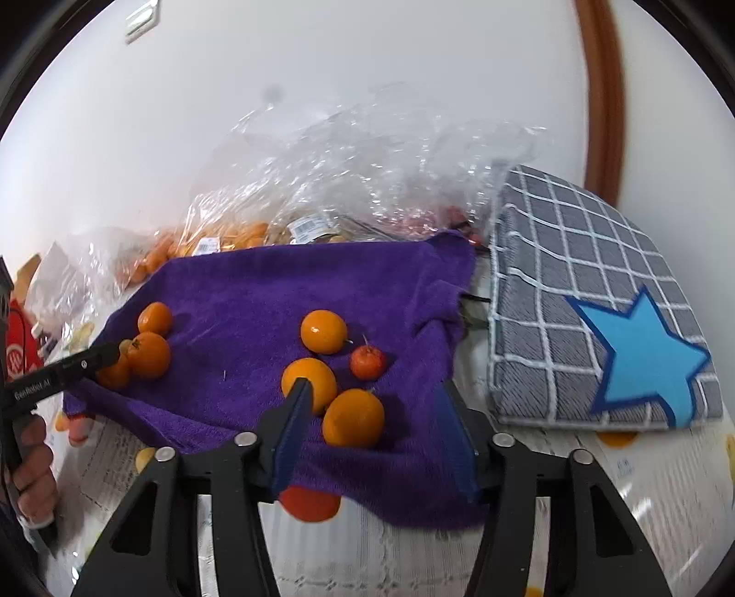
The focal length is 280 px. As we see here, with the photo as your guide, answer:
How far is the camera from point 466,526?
0.345 feet

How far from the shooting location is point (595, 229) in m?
0.234

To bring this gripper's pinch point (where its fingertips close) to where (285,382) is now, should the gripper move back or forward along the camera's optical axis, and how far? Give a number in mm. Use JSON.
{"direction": "forward", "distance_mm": 28}

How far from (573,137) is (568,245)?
0.316 m

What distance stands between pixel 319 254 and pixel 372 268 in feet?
0.190

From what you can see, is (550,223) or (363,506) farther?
(550,223)

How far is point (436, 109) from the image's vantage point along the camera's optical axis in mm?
213

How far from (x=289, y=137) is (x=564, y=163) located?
472 mm

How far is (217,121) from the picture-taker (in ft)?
1.076

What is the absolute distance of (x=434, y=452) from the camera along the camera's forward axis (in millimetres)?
107

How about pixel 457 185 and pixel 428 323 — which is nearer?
pixel 428 323

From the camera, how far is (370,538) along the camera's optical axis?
108 millimetres

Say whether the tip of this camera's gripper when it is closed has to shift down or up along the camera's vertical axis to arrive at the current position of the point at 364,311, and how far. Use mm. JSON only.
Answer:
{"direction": "up", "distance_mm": 37}

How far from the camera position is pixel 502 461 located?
0.066 meters

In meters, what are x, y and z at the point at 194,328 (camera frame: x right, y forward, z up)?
(-0.176, 0.240, -0.016)

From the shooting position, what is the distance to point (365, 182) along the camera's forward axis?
321 mm

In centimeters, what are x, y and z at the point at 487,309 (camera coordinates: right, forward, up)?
(10.2, 23.9, 0.2)

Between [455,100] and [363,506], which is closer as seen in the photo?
[363,506]

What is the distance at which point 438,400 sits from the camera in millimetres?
107

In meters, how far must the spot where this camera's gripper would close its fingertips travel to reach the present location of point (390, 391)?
0.041

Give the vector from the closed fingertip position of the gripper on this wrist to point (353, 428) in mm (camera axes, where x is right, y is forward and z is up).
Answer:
(-10, 0, -20)

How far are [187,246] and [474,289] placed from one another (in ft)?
1.320

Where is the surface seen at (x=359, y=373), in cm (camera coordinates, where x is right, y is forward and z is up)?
(-0.8, 17.6, -3.9)

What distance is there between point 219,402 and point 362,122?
26.7 centimetres

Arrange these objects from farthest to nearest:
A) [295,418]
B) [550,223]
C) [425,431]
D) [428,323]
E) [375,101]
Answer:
[550,223], [375,101], [428,323], [425,431], [295,418]

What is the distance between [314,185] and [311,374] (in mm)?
268

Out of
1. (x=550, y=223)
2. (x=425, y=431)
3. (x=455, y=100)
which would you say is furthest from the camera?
(x=455, y=100)
